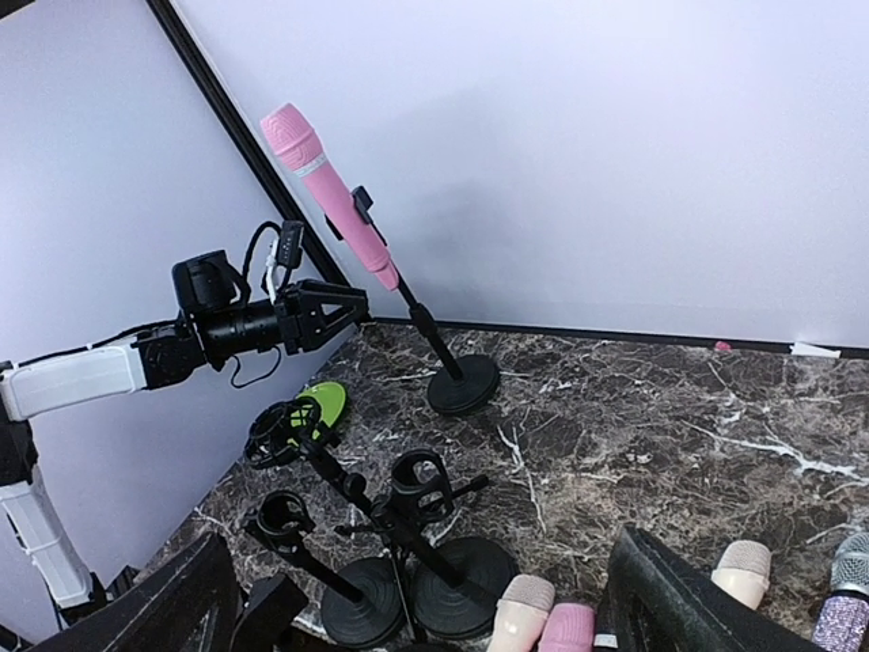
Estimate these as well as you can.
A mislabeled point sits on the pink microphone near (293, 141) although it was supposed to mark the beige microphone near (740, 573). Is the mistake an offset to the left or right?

left

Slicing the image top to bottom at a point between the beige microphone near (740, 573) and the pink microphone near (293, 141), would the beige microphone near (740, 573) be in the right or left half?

right

